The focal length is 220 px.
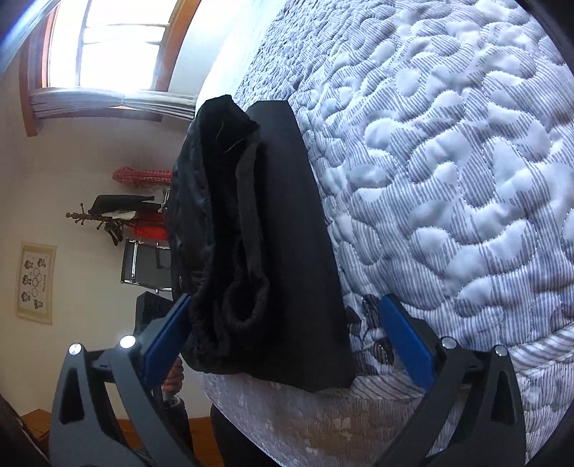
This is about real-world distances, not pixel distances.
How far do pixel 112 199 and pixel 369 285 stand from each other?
2367 millimetres

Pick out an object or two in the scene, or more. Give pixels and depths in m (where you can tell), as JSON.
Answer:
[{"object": "window", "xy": [118, 40]}, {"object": "pants", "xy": [287, 252]}, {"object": "grey-white quilted bedspread", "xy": [448, 180], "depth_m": 0.073}, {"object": "coat rack", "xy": [88, 217]}, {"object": "chair", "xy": [147, 266], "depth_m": 1.630}]

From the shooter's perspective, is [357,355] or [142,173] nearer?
[357,355]

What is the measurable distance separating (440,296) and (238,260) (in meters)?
0.104

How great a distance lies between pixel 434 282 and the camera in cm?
8.0

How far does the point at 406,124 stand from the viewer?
8.9 centimetres

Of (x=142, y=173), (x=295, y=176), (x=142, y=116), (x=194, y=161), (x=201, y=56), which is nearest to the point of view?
(x=194, y=161)

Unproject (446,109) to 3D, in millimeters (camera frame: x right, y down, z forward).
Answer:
(71, -57, 68)

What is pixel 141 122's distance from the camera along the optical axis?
5.690 feet

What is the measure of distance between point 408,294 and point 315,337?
0.054 metres

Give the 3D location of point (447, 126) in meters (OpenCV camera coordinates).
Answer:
(0.071, -0.049, 0.070)

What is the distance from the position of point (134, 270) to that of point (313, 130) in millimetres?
1839

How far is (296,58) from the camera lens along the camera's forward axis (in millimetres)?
198

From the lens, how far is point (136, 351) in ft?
0.205

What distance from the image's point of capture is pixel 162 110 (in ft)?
5.129

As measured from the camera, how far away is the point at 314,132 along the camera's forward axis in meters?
0.159

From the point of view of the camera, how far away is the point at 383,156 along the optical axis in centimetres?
10.3

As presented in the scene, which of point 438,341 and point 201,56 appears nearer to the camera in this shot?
point 438,341
